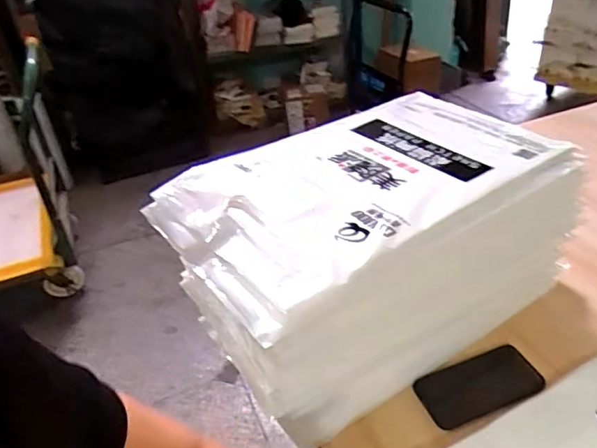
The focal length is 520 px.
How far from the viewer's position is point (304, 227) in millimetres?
535

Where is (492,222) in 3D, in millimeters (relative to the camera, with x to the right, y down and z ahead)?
(215, -1, 554)

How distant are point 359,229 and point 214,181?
0.209m

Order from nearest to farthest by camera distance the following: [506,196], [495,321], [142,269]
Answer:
[506,196] → [495,321] → [142,269]

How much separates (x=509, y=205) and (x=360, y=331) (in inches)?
8.49

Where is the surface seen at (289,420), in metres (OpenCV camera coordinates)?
(-0.008, 0.215, 0.567)

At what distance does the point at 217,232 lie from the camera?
0.561 meters

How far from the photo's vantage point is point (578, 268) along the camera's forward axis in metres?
0.758

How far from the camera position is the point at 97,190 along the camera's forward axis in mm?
2806

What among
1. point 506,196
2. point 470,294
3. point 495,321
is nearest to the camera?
point 506,196

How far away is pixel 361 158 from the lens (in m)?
0.647

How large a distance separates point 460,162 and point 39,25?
251.1cm

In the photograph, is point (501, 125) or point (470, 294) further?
point (501, 125)

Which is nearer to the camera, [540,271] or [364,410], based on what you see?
[364,410]

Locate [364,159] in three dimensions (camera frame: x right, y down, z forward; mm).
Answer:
(84, -80, 645)

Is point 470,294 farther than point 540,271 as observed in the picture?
No

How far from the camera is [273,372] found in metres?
0.515

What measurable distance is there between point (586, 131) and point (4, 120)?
2506 mm

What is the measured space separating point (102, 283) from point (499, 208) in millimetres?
1976

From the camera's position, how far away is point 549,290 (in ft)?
2.407

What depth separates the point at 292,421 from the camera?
567 millimetres

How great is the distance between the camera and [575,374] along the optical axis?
59.0 cm

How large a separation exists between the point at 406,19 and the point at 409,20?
22mm
